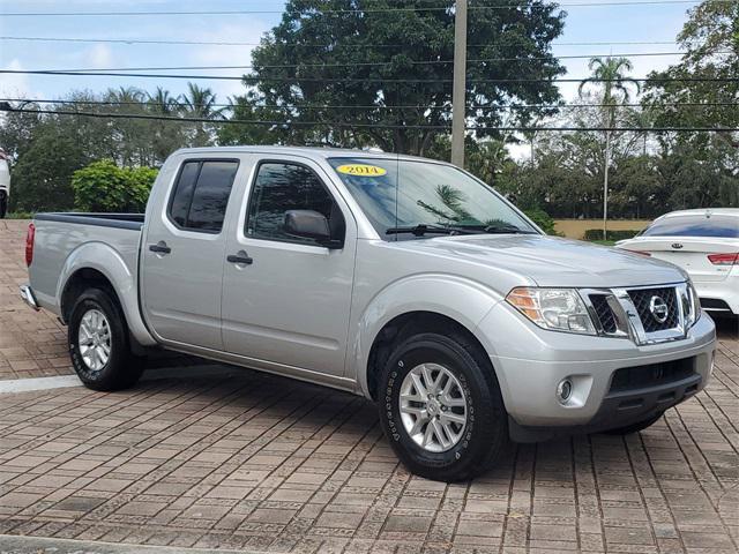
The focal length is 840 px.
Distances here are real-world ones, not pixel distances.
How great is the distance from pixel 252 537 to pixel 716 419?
3.84m

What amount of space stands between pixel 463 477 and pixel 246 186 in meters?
2.58

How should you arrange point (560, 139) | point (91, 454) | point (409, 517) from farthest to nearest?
point (560, 139) > point (91, 454) > point (409, 517)

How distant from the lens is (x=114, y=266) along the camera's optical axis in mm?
6648

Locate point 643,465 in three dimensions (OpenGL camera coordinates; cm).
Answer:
(165, -114, -507)

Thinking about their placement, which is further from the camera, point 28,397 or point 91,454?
point 28,397

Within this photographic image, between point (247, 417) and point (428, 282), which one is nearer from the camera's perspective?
point (428, 282)

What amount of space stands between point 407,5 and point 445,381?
33.0 m

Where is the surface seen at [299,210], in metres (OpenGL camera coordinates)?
(-0.44, 0.42, -5.32)

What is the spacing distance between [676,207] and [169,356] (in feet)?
157

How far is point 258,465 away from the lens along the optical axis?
196 inches

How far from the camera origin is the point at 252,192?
5.88m

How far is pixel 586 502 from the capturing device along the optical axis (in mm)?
4398

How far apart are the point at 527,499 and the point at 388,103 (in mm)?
33126

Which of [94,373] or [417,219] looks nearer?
[417,219]

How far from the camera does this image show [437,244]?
16.5ft

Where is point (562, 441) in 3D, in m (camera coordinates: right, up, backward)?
(1.29, -1.10, -5.61)

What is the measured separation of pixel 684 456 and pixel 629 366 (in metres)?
1.26

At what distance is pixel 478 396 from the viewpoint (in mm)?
4406

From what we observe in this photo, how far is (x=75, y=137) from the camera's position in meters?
58.4

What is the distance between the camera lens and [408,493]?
178 inches

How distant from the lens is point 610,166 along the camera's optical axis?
5409 centimetres

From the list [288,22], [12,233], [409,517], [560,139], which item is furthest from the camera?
[560,139]
